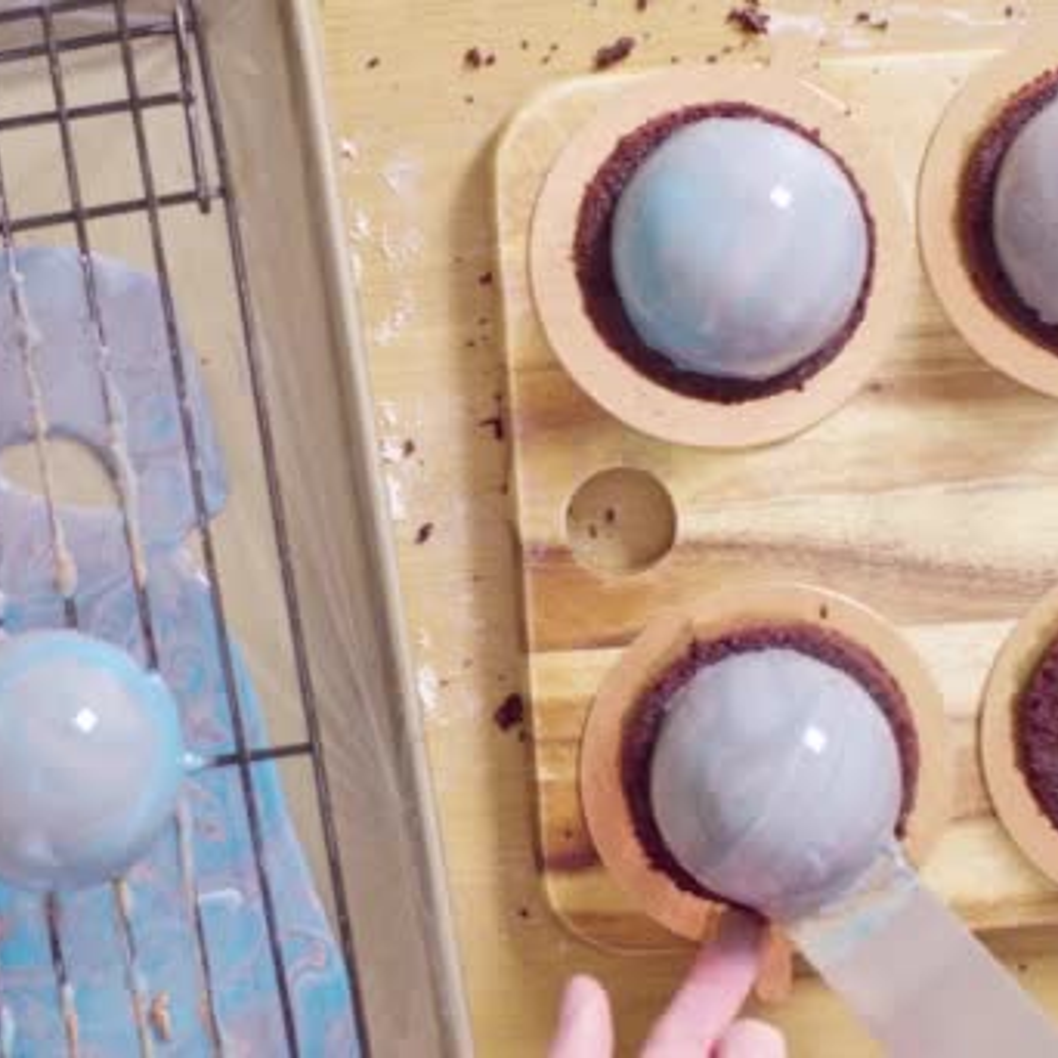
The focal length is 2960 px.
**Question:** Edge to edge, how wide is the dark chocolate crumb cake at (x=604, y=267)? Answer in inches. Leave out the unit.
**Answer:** 2.8

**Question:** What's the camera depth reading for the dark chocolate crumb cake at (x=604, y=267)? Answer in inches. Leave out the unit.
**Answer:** 27.9

